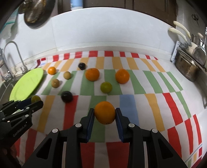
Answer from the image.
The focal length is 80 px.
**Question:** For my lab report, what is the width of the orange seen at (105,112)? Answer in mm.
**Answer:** 29

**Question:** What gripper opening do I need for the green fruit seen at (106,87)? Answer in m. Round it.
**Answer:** 0.03

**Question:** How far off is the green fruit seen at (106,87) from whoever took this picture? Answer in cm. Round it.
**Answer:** 19

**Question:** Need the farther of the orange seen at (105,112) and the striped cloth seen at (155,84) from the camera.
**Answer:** striped cloth

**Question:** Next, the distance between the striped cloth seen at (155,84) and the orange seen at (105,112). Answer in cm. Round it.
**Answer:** 22

